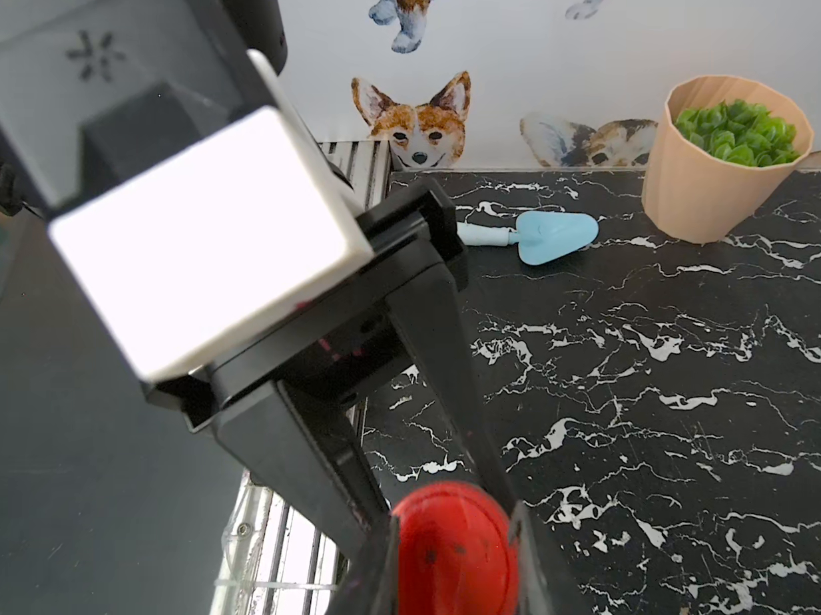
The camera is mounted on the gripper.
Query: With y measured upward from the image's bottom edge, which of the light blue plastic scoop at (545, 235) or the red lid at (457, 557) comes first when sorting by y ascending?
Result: the red lid
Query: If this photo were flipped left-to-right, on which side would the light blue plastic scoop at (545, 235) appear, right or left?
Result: left
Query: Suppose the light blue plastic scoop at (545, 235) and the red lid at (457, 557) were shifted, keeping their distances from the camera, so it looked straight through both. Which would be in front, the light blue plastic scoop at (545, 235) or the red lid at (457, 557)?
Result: the red lid
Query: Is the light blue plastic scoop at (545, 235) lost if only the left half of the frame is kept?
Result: yes
